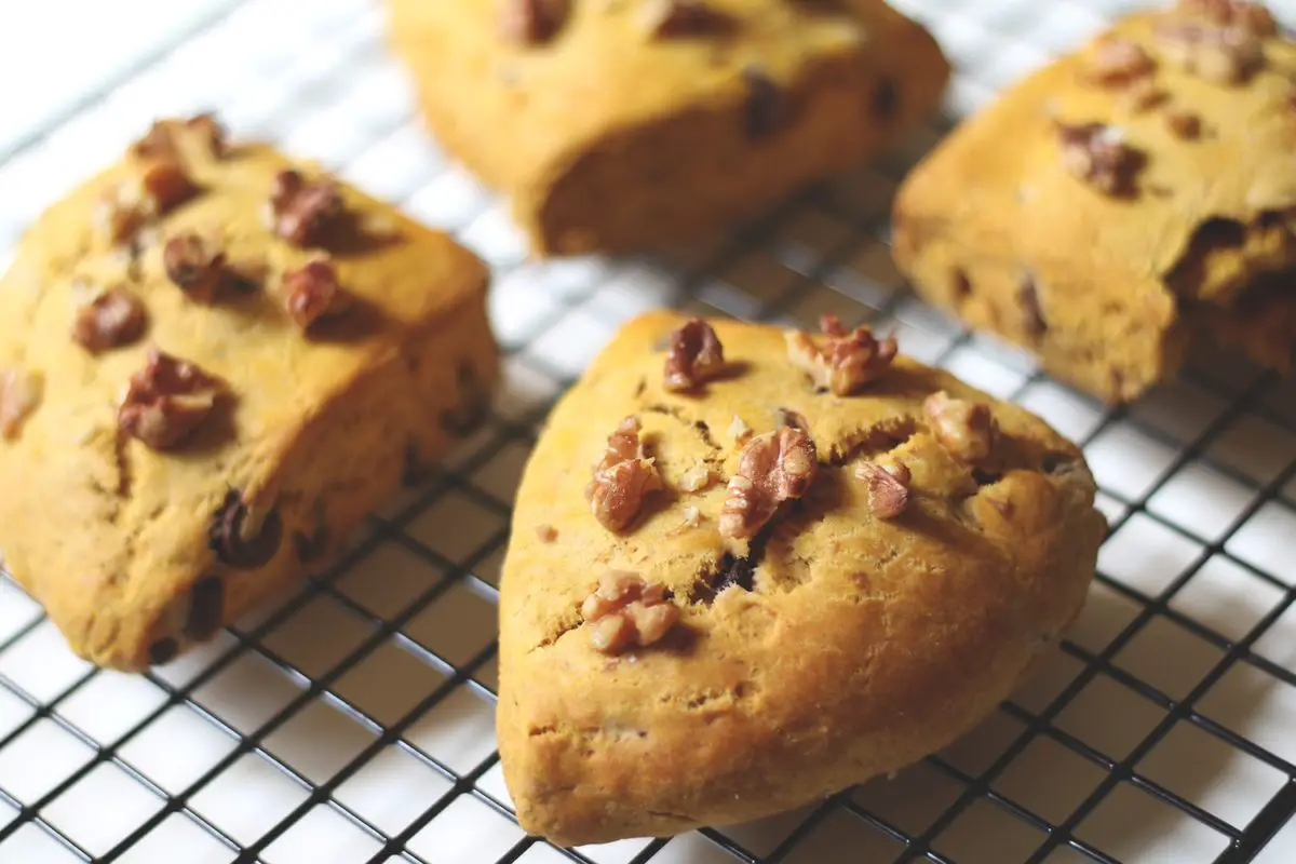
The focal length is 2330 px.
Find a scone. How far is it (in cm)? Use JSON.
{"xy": [767, 572], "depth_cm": 29.9}
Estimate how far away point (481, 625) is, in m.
0.338
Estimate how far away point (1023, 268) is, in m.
0.353
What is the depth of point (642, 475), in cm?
30.6
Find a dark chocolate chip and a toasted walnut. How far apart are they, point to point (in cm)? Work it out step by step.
Dark chocolate chip: pixel (234, 539), depth ~ 32.3 cm
Toasted walnut: pixel (767, 480), depth ~ 30.3 cm
Difference in the image plane ~ 7.3 cm
Depth difference = 32.3 - 30.3 = 2.0 cm
Distance = sqrt(difference in the image plane**2 + depth difference**2) = sqrt(7.3**2 + 2.0**2) = 7.6 cm
